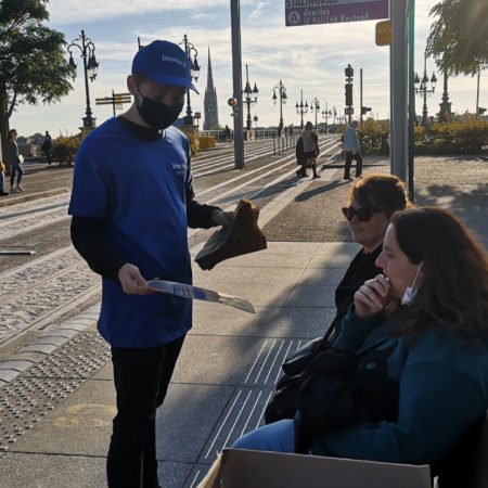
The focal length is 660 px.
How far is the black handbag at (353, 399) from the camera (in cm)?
186.1
